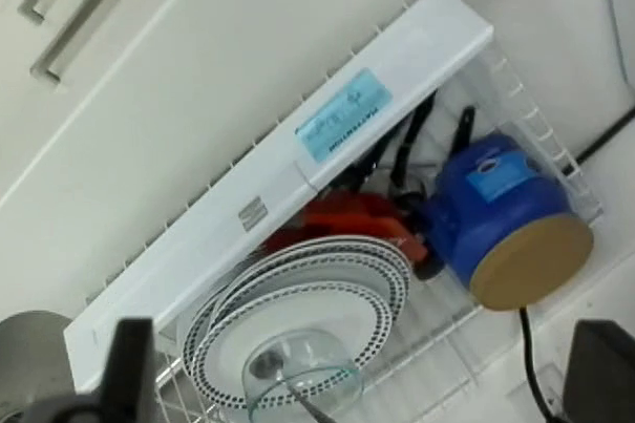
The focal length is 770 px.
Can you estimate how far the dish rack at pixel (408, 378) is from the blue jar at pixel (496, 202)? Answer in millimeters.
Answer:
333 mm
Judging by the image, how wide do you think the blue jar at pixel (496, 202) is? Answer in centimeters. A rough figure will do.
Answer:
20 cm
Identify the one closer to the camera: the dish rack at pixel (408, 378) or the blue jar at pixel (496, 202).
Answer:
the blue jar
